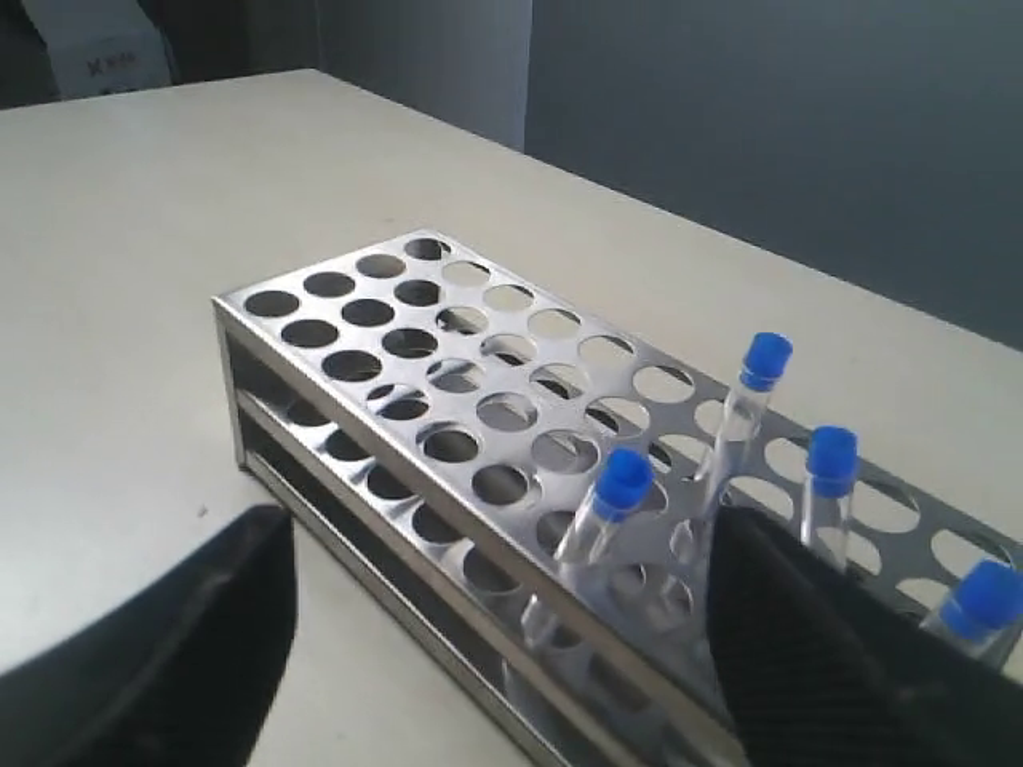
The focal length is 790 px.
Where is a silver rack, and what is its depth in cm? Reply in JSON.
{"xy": [427, 403], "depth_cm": 26.4}
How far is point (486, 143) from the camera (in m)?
0.76
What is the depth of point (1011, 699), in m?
0.07
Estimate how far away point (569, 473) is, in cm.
24.2
